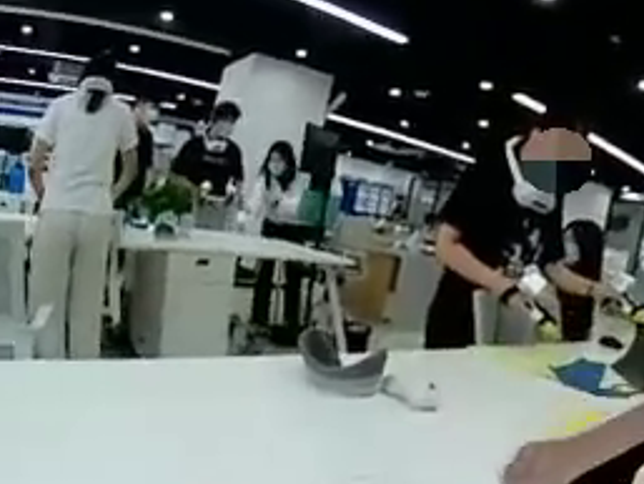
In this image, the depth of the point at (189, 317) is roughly 278.5 centimetres.
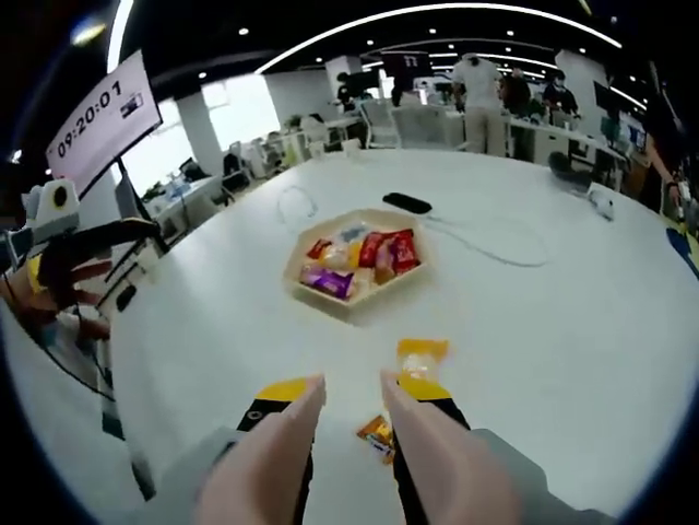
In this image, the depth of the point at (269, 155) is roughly 389.8 centimetres.
